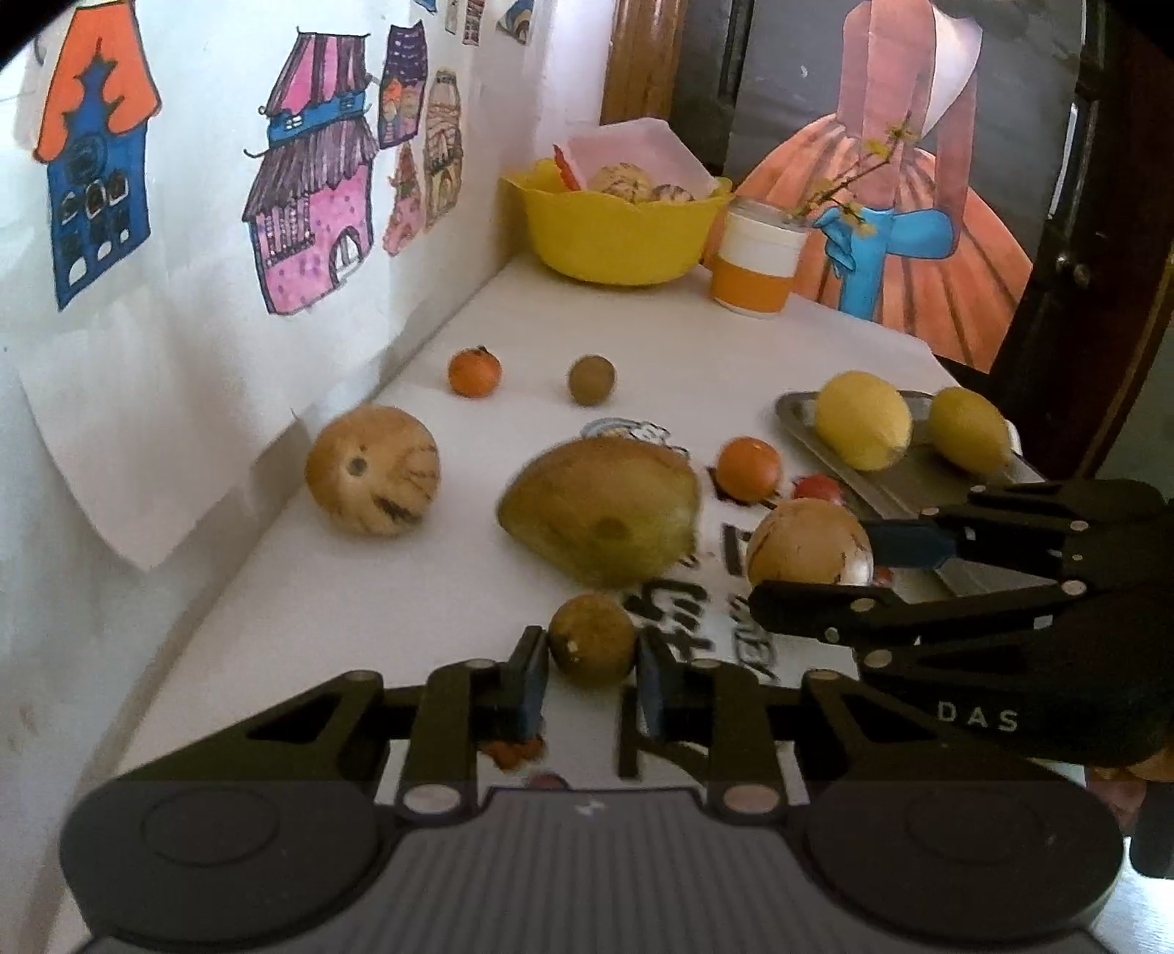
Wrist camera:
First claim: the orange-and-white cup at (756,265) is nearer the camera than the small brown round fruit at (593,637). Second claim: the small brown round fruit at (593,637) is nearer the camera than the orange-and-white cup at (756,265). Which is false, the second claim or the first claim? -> the first claim
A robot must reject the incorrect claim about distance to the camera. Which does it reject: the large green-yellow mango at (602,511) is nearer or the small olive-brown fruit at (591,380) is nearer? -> the small olive-brown fruit is nearer
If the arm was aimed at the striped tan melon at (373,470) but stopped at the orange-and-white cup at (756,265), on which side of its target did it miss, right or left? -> right
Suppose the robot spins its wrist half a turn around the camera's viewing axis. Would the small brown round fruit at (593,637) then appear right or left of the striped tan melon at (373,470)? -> left
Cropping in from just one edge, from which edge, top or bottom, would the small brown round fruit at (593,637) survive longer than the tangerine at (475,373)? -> top
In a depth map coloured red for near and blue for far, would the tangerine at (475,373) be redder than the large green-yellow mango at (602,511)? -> no
